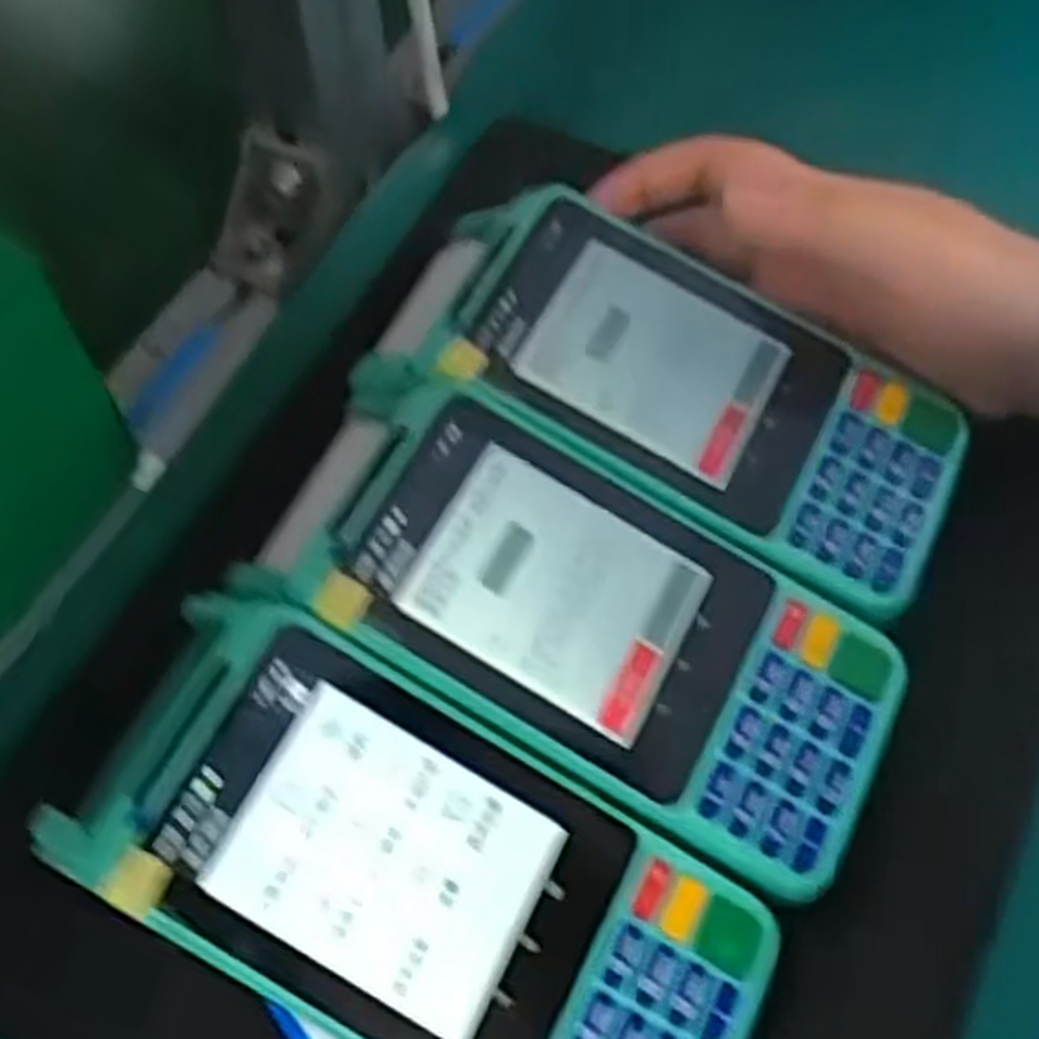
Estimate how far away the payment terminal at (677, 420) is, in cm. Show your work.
Edges: (454, 231), (950, 504)
Actual span ~ 16.5 cm
Apparent span = sqrt((950 - 454)**2 + (504 - 231)**2) = 566 px
Focal length ~ 1170 px
Depth = focal length * actual span / apparent span = 1170 * 16.5 / 566 = 34.1 cm
